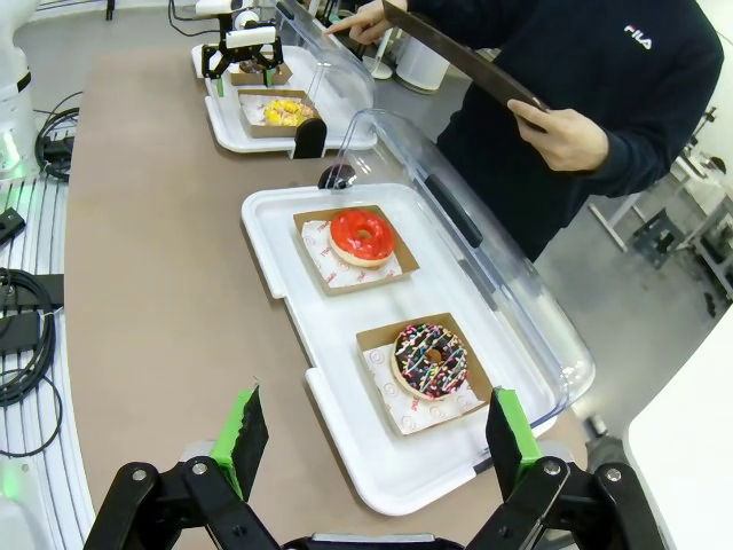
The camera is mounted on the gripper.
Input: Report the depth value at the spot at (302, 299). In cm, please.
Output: 50.5 cm
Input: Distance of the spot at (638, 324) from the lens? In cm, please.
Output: 232.7 cm
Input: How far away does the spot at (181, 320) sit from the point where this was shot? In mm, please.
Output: 446 mm
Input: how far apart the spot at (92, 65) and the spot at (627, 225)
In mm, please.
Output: 3799 mm
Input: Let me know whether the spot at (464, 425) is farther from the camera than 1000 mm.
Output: no
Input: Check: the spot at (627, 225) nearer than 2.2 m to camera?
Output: no
